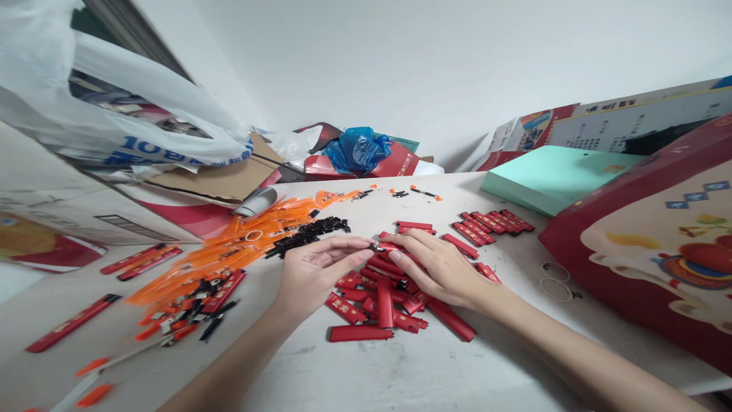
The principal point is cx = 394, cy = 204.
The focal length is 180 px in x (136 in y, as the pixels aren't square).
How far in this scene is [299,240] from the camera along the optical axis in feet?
1.159

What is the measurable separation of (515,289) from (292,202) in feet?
1.670

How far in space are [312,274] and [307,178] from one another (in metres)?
0.698

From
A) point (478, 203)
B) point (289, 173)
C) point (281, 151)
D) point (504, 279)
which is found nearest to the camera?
point (504, 279)

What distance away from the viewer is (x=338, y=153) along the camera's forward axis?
0.741m

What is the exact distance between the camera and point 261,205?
0.396 m

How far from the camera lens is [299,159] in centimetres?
72.6

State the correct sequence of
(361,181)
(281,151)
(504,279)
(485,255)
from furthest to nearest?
(281,151), (361,181), (485,255), (504,279)

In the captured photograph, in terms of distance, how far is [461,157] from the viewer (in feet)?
4.077

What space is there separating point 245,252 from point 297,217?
12.4 cm

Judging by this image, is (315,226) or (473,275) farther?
(315,226)

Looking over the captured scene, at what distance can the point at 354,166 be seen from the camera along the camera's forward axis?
743mm

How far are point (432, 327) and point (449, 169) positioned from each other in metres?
1.276

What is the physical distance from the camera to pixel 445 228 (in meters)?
0.380

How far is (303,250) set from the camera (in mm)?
202

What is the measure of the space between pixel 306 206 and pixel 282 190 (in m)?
0.107

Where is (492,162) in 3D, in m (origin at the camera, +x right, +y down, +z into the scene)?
(0.506, -0.290, 0.930)

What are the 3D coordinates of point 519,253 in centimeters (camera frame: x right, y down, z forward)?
(23.1, 12.0, 33.5)

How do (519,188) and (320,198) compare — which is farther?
(320,198)

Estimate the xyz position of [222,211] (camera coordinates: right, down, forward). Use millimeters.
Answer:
(-355, 18, 374)

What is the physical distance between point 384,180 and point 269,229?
341 mm

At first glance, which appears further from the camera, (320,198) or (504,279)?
(320,198)

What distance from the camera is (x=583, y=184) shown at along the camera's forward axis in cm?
38.9
